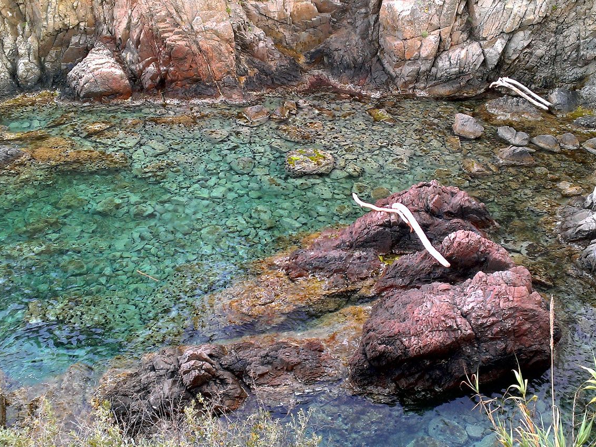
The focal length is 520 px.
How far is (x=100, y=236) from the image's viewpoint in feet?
36.5

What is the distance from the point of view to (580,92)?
1672 centimetres

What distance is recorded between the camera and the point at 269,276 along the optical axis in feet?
33.0

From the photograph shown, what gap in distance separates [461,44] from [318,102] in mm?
5023

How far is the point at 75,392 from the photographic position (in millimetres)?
7774

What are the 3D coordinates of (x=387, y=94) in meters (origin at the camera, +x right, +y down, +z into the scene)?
(3.05, -4.39, 17.60)

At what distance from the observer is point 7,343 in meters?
8.65

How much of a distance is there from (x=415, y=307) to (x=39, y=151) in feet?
36.6

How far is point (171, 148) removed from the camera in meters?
14.5

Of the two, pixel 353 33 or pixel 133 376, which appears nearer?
pixel 133 376

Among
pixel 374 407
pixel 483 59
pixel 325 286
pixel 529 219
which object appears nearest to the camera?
pixel 374 407

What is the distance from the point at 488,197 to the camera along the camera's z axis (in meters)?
12.5

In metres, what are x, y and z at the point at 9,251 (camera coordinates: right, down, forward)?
(-5.87, 0.57, 10.61)

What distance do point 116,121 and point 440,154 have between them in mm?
9612

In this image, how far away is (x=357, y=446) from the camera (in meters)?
7.02

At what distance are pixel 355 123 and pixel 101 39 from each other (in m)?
8.78

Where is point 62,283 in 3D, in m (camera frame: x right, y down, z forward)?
(-4.46, 1.15, 9.87)

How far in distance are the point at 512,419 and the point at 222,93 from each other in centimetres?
1339

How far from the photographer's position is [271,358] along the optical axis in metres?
8.08

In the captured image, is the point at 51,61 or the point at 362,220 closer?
the point at 362,220

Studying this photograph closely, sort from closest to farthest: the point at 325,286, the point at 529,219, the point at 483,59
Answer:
the point at 325,286 → the point at 529,219 → the point at 483,59

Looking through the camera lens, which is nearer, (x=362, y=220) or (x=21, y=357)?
(x=21, y=357)

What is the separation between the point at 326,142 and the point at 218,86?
476cm
